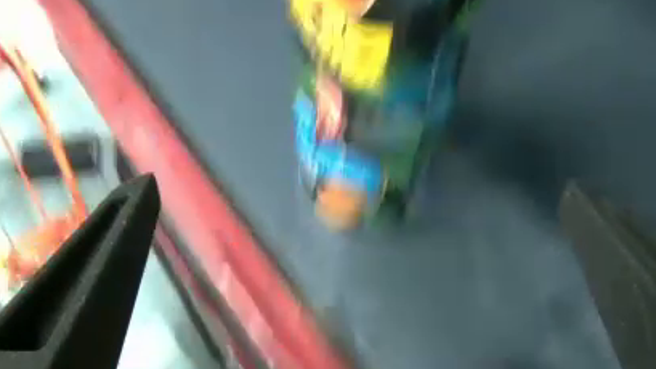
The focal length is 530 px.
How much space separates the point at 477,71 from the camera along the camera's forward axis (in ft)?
1.147

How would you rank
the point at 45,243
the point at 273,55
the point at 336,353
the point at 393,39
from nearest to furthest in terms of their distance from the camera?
the point at 393,39 < the point at 336,353 < the point at 273,55 < the point at 45,243

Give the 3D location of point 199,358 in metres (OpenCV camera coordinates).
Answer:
(-0.290, 0.395, 1.172)

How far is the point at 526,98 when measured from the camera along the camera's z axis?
0.335 meters

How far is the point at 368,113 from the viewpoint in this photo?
200mm

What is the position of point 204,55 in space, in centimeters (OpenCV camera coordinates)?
(-8.3, -8.7, 36.0)

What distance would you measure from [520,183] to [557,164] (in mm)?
27

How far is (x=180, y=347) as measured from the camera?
119.3cm

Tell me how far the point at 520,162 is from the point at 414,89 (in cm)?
14.8

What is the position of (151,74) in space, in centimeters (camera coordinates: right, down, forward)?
(-11.7, -7.3, 35.2)

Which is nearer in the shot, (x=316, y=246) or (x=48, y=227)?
(x=316, y=246)

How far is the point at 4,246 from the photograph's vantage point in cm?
127.9

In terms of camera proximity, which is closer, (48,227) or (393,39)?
(393,39)

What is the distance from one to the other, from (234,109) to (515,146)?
174 millimetres

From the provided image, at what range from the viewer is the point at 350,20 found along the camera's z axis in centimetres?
16.6

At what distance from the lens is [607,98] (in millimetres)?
334

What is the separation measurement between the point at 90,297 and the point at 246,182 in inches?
8.76

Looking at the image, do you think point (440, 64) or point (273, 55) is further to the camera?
point (273, 55)

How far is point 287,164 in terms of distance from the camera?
312 mm

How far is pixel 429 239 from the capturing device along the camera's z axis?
0.284m

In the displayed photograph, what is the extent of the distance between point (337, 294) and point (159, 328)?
107.7cm

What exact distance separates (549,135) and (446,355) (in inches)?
6.01

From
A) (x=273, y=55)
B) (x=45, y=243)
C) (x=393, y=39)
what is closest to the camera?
(x=393, y=39)
